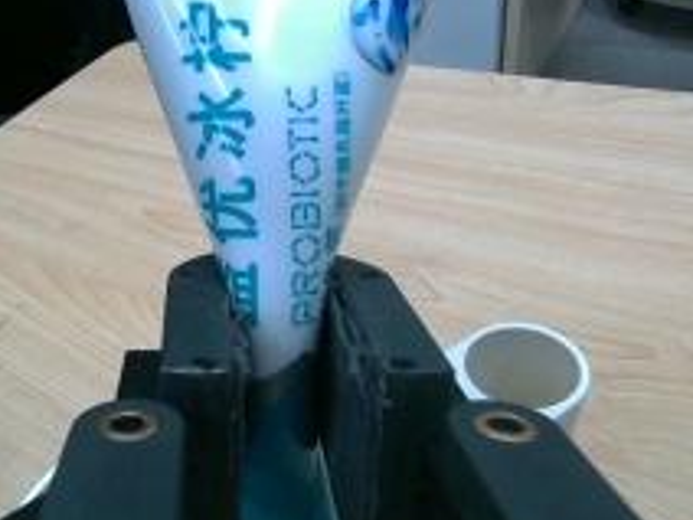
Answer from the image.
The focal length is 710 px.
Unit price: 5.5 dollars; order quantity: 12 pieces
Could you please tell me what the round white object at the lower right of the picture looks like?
A white cup or similar open container
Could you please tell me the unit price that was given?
5.5 dollars
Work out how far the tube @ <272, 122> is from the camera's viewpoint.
0.077 m
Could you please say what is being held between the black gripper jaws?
A tube with printed lettering
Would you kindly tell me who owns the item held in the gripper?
Sorry, the photo can't show that.
